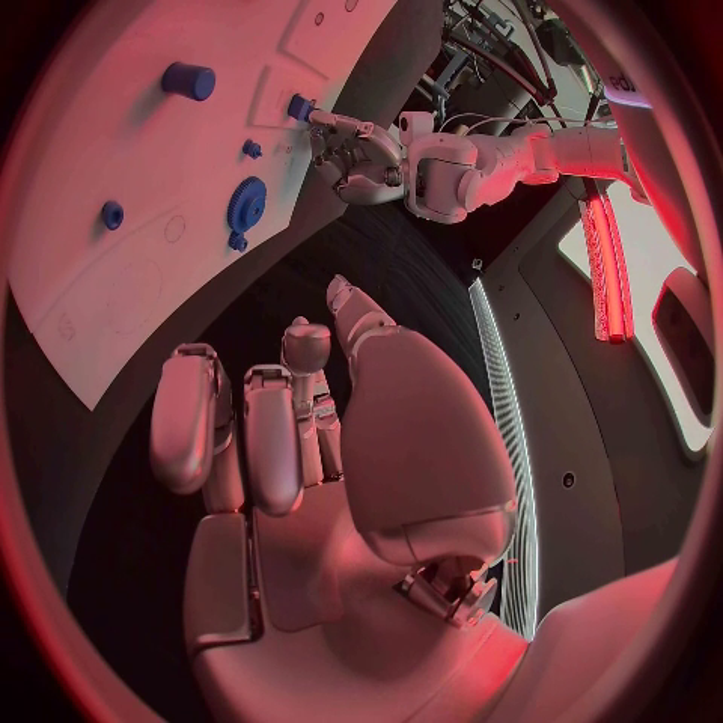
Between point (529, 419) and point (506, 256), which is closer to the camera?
point (529, 419)

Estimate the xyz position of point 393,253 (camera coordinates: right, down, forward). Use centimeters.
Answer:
(32.3, -72.1, 160.1)

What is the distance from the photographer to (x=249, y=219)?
0.668 ft

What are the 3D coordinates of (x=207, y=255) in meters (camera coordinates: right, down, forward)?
(-0.177, -0.101, 0.192)

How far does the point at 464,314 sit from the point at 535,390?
1121mm

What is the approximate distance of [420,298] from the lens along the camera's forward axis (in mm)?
1502

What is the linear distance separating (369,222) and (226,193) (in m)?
1.713

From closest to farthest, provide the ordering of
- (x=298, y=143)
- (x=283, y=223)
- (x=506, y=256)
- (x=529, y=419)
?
(x=298, y=143)
(x=283, y=223)
(x=529, y=419)
(x=506, y=256)

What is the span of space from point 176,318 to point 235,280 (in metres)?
0.128

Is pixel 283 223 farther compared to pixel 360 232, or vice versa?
pixel 360 232

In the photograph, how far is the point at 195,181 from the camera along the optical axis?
11.7cm

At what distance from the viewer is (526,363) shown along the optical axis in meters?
1.387

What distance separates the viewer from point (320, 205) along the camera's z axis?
0.457 m

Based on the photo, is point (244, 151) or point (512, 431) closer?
point (244, 151)

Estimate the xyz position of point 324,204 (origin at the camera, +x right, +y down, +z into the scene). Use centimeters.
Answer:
(-8.3, -33.7, 48.2)

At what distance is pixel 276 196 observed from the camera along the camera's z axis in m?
0.259

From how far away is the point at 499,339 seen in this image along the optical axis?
1810 millimetres

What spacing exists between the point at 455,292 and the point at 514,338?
0.883m

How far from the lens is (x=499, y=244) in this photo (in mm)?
2416

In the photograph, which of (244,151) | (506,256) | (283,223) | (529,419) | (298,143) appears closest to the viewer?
(244,151)

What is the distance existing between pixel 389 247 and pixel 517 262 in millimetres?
1882

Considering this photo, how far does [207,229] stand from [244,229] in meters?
0.055

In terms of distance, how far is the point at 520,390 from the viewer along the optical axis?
1328 mm
